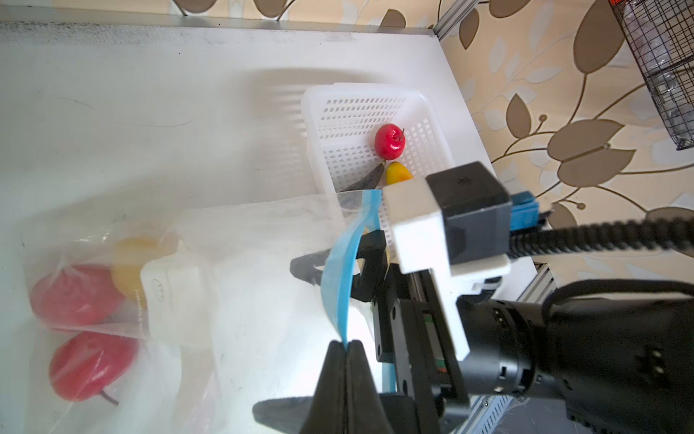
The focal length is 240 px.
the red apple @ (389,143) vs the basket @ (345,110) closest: The basket.
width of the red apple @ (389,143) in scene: 5.7 cm.
